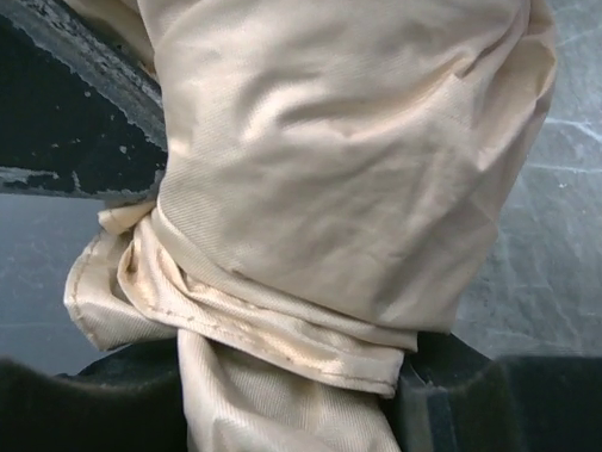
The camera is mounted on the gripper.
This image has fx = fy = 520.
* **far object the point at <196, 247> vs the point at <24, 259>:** point at <24, 259>
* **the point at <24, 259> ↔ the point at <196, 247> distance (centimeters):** 59
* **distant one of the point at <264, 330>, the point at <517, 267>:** point at <517, 267>
